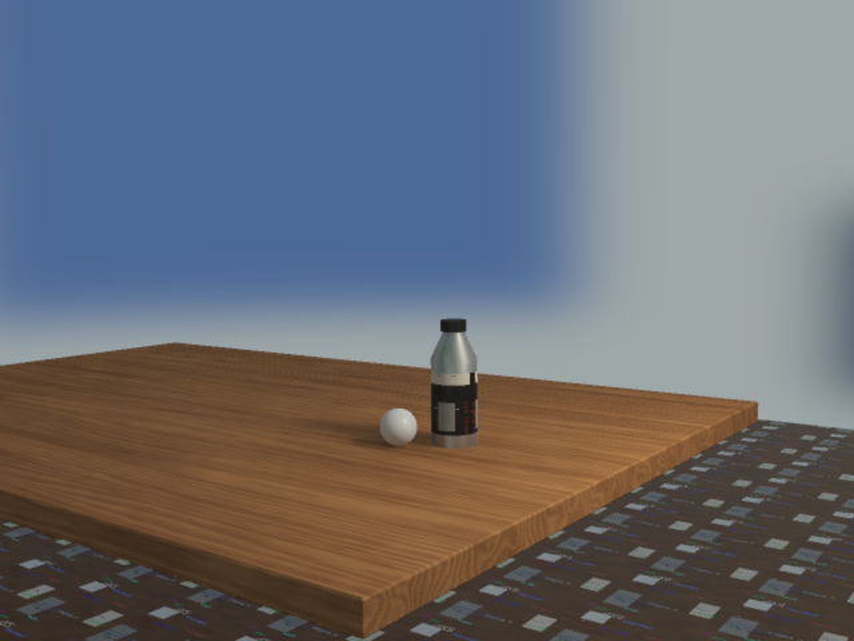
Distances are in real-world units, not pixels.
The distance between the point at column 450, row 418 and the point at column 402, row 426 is 55 mm.
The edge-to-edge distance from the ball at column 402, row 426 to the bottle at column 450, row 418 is 17 mm.
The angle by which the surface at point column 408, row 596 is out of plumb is 0°.
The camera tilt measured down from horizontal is 6°.
